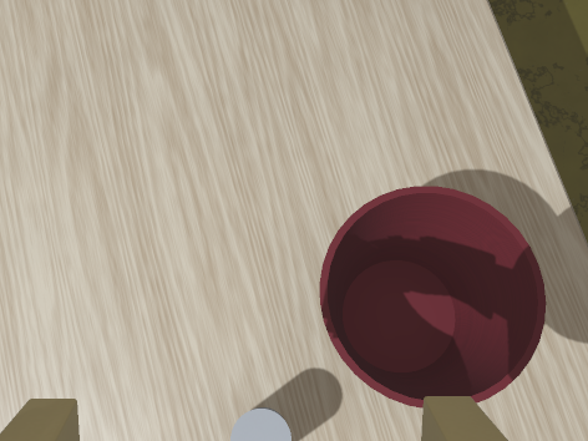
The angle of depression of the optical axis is 75 deg.
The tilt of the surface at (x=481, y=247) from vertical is 10 deg.
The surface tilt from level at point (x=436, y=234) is 80 deg.
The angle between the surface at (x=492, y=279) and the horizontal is 80 deg.
